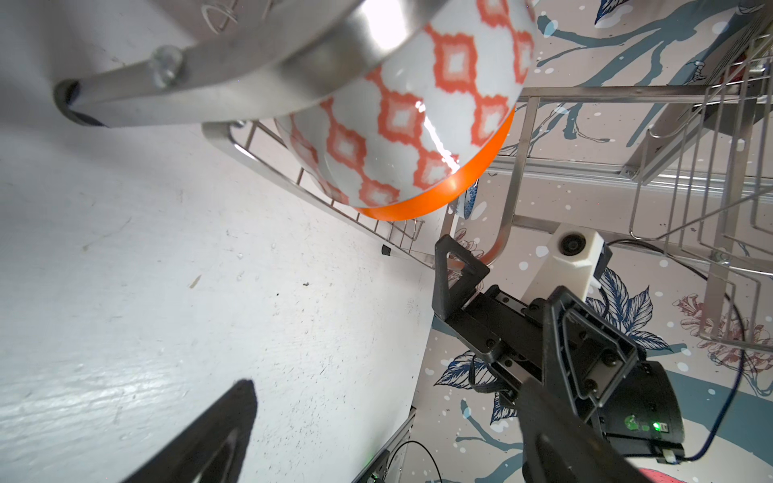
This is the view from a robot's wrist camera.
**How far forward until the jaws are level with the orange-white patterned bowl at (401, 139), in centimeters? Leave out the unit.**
3.0

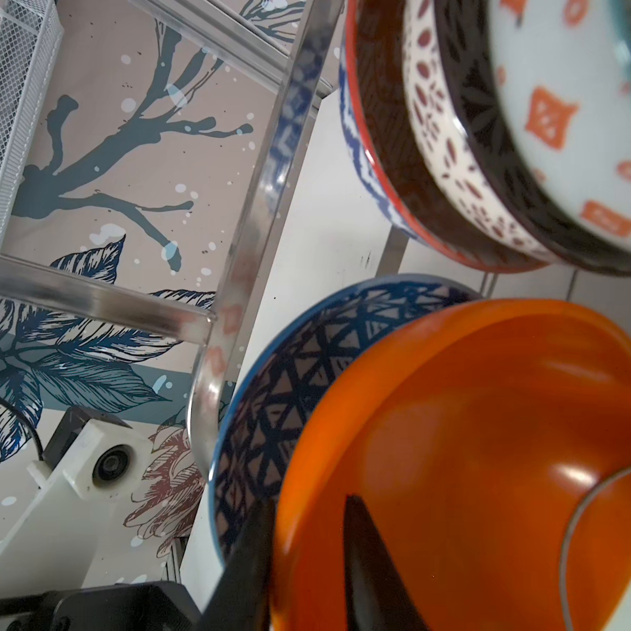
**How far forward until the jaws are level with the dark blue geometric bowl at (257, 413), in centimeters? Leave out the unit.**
1.6

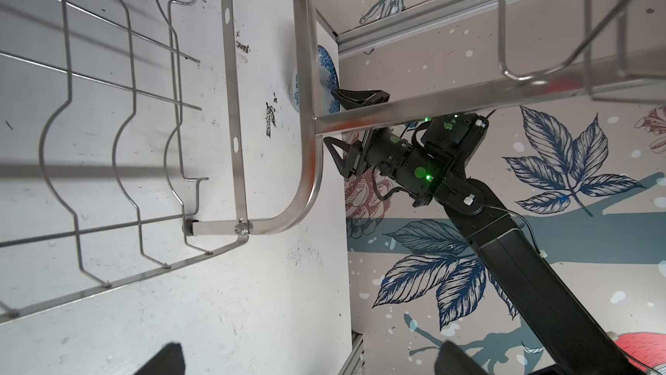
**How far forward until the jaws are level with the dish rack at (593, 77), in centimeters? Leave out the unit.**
5.6

